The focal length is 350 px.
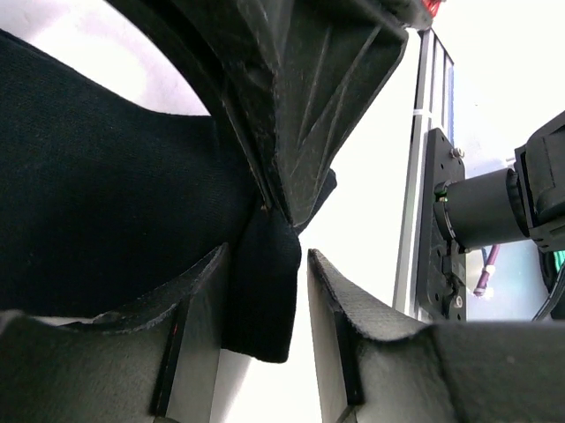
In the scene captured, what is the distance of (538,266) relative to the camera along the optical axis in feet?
1.828

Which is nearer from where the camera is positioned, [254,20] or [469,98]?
[254,20]

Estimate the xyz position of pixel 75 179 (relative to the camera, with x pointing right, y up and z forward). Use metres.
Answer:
(-0.072, 0.012, 0.119)

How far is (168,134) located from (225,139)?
26 mm

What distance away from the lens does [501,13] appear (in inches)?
16.95

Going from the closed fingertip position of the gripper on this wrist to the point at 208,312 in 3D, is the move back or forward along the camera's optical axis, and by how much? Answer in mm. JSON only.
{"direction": "back", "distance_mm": 41}

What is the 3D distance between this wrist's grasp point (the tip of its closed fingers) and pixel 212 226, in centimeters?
2.7

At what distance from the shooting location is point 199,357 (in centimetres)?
9.7

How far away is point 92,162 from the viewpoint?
124mm

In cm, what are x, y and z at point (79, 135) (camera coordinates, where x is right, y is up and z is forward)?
(-7.2, 2.8, 12.2)

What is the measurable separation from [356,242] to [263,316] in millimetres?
108

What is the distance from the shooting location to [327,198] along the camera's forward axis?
0.220m

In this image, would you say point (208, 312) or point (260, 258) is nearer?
point (208, 312)

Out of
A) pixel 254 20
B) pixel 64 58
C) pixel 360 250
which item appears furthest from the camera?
pixel 360 250

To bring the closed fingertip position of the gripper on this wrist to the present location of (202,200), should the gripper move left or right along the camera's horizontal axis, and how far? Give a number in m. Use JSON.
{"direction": "left", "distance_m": 0.029}

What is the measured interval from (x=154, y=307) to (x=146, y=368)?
2.3cm

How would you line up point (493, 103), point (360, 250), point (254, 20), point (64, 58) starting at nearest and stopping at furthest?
point (254, 20)
point (64, 58)
point (360, 250)
point (493, 103)

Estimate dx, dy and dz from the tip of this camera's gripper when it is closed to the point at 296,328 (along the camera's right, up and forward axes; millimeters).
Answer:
(14, -42, 29)

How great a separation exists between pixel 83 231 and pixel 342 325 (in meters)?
0.095

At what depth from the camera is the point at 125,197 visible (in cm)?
13.0

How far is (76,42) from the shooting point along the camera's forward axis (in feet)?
0.445

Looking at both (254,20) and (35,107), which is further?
(35,107)

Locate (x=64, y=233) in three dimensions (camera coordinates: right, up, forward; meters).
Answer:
(-0.072, -0.007, 0.114)

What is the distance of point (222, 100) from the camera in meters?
0.101

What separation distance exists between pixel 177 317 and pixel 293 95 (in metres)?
0.064

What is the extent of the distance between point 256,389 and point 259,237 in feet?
0.227

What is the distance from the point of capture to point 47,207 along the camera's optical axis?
0.368ft
